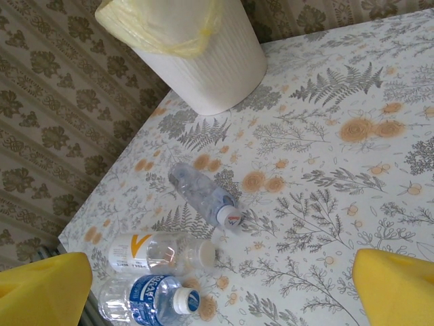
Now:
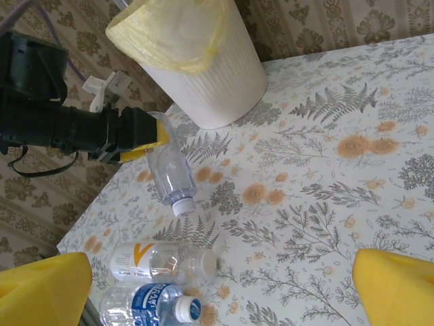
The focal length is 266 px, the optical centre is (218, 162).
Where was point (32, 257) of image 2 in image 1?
[35, 248]
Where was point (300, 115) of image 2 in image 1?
[300, 98]
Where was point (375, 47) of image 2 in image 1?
[381, 23]
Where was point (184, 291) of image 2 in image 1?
[183, 282]
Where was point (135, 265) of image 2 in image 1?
[133, 256]
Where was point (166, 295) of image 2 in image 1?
[165, 286]
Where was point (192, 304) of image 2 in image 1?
[190, 296]
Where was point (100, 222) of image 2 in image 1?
[100, 212]
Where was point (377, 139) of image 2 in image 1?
[382, 122]
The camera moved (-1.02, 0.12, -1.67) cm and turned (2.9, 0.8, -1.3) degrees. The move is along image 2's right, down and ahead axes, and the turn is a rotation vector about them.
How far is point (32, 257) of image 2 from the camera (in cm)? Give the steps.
Same point in image 1: (35, 248)
Lens distortion: small
Corrected for the turn = (35, 248) rotated by (-2.9, -0.8, 1.3) degrees = (24, 260)
Disparity in x = 24 - 32 = -8 px, too small to triangulate
Depth ≈ 72.2 cm
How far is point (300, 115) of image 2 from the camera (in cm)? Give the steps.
Same point in image 1: (300, 98)
Lens distortion: small
Corrected for the turn = (300, 98) rotated by (-2.9, -0.8, 1.3) degrees = (296, 114)
Disparity in x = 296 - 300 = -4 px, too small to triangulate
Depth ≈ 51.7 cm
